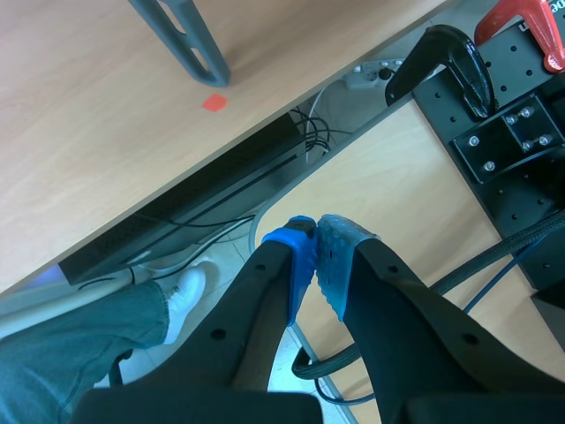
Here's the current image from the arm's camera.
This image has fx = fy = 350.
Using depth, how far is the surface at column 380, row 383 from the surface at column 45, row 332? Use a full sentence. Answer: The segment joining the surface at column 380, row 383 and the surface at column 45, row 332 has a length of 82.9 centimetres.
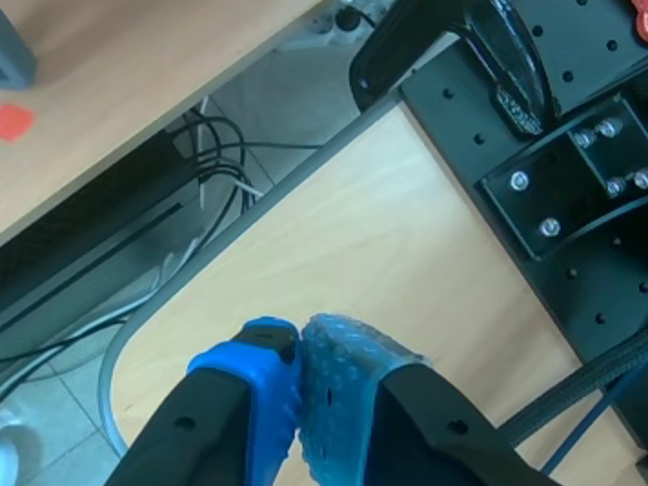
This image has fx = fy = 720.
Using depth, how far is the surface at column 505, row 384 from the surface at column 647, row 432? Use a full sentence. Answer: The segment joining the surface at column 505, row 384 and the surface at column 647, row 432 has a length of 8.3 centimetres.
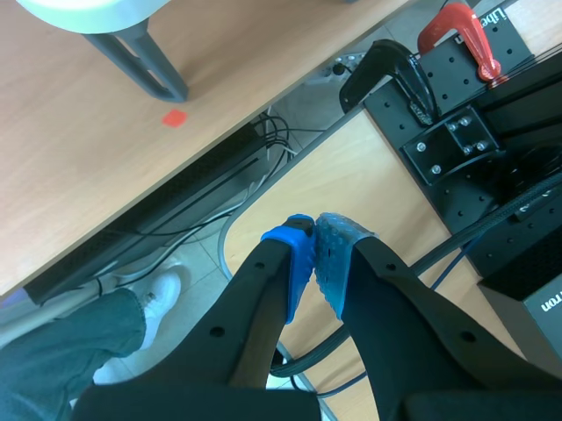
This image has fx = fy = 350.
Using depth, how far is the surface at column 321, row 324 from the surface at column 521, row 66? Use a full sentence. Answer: The segment joining the surface at column 321, row 324 and the surface at column 521, row 66 has a length of 37.4 centimetres.
